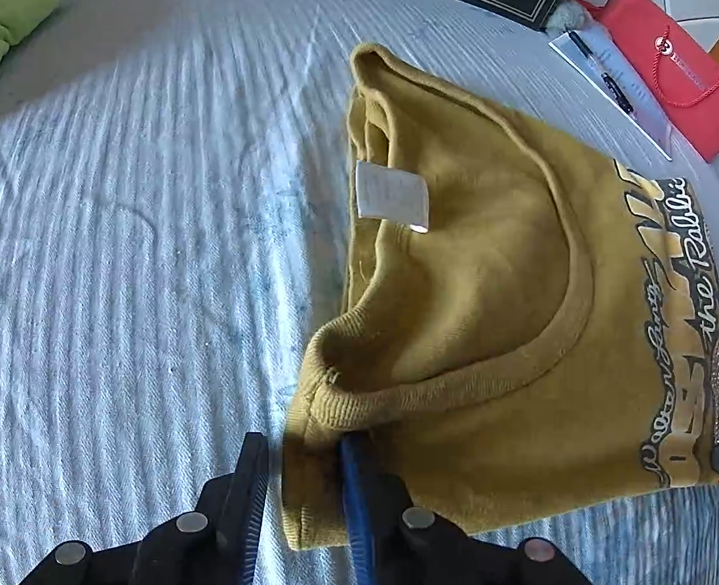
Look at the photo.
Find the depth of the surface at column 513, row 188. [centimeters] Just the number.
18.8

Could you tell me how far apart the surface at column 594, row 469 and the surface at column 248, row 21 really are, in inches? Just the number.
13.2

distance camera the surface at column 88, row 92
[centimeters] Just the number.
17.5

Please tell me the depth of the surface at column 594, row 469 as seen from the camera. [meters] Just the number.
0.140

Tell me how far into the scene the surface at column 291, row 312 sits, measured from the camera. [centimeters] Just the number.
14.6

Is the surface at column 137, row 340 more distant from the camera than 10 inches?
no

